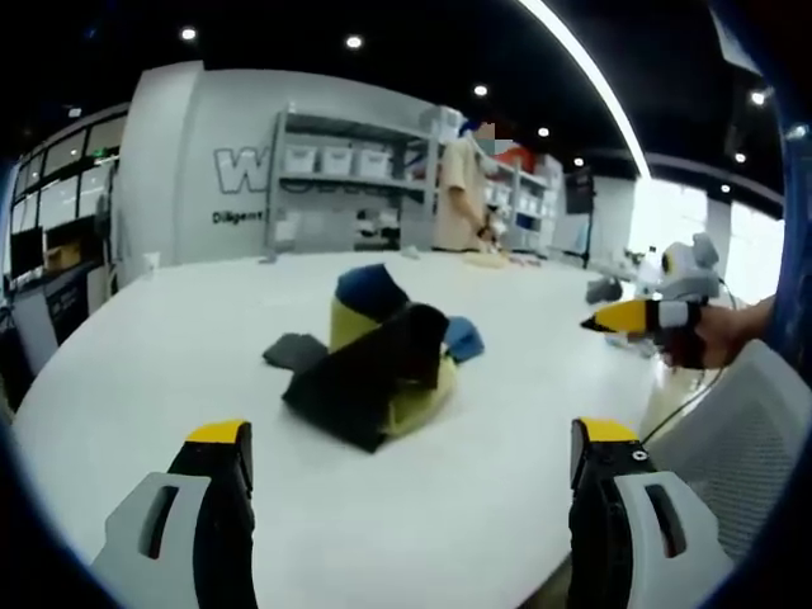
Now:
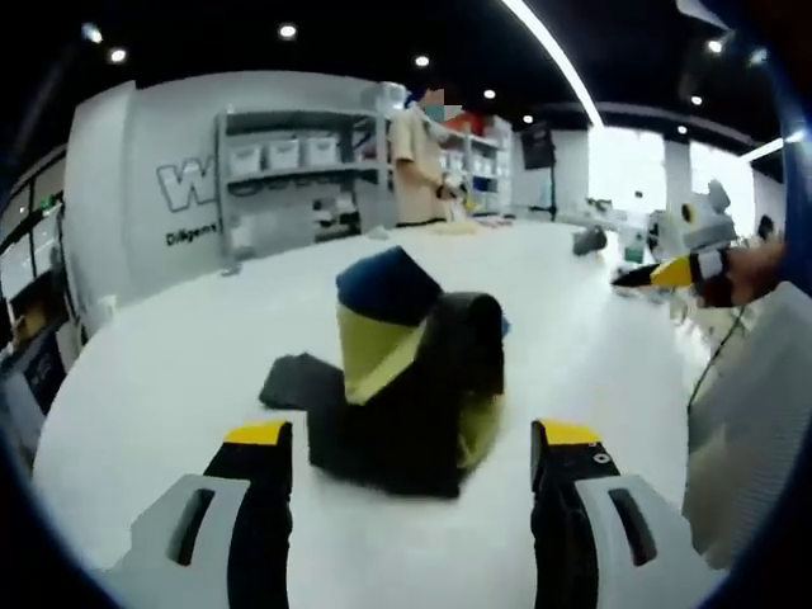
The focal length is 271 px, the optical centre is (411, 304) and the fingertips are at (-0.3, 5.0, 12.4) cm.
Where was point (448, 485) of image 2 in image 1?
[371, 439]
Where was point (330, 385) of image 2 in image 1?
[316, 357]
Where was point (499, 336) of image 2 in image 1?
[438, 343]
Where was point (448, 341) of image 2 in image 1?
[391, 338]
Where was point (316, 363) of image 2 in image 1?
[313, 342]
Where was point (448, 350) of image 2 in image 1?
[391, 345]
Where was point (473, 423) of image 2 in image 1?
[405, 405]
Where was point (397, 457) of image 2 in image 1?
[343, 411]
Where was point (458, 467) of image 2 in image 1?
[379, 431]
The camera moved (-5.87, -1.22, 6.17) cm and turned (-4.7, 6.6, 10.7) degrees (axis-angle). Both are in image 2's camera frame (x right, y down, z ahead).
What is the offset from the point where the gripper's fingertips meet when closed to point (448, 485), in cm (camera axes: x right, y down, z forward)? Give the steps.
In image 1: (371, 439)
Lens distortion: too large to triangulate
Depth by eye ≈ 13.9 cm
Right of the camera ≈ 2.3 cm
Down from the camera ≈ 11.2 cm
Offset = (right, down, depth) − fingertips = (2.3, 11.2, 13.9) − (-0.3, 5.0, 12.4) = (2.6, 6.2, 1.5) cm
Between the fingers? no
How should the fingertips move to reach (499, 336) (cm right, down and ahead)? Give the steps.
In image 1: (438, 343)
Lens distortion: small
With the camera's turn undone = (438, 343) rotated by (4.7, -6.6, -10.7) degrees = (411, 318)
Parallax in x = 411 − 499 = -88 px
Pixels from centre = 411 − 411 = 0 px
Depth = (focal length × move right − pixels from centre × move ahead) / parallax = (271 × (-5.87) − 0 × 6.17) / (-88) = (-1590.77 − 0) / (-88) = -1590.77 / (-88) = 18.1 cm
Right of the camera ≈ 6.1 cm
Down from the camera ≈ 2.3 cm
Offset = (right, down, depth) − fingertips = (6.1, 2.3, 18.1) − (-0.3, 5.0, 12.4) = (6.4, -2.7, 5.7) cm
Between the fingers? no
